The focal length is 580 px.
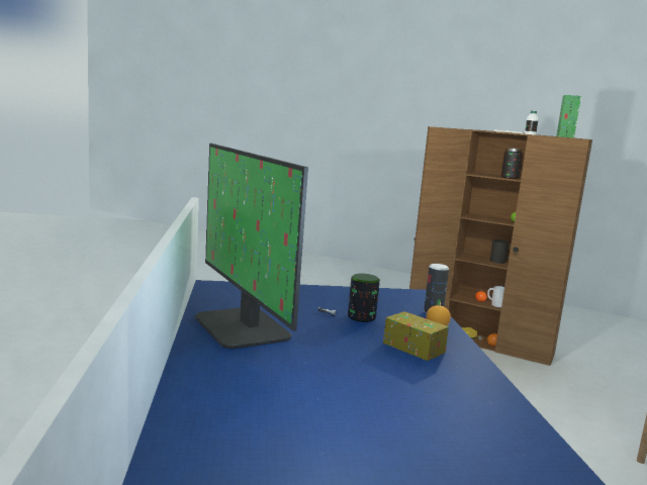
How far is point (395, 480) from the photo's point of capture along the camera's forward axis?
0.84 m

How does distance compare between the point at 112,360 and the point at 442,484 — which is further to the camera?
the point at 442,484

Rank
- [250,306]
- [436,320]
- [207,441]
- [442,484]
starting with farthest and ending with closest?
[436,320] → [250,306] → [207,441] → [442,484]

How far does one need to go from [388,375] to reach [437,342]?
6.38 inches

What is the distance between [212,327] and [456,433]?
60.8 centimetres

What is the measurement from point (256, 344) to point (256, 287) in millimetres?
124

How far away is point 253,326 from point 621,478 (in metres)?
1.56

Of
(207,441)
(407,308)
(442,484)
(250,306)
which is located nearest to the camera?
(442,484)

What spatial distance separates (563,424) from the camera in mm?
2426

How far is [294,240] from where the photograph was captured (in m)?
1.11

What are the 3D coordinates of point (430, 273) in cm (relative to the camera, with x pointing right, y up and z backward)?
(28.5, -8.2, -155.5)

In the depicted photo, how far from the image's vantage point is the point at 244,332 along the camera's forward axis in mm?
1320

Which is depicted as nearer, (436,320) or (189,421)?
(189,421)

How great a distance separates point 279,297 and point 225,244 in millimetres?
309

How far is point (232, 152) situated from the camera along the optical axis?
4.495ft

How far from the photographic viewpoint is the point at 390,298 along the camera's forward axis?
66.51 inches

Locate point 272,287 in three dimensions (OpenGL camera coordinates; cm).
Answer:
(-10.6, -9.3, -120.9)

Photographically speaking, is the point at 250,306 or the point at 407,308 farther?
the point at 407,308

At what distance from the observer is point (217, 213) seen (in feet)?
4.82

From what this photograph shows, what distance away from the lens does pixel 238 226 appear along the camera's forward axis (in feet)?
4.45

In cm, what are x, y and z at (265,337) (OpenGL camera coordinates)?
(-13.0, -21.3, -130.1)

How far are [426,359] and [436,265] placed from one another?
36.1cm

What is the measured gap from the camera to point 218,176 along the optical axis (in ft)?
4.76
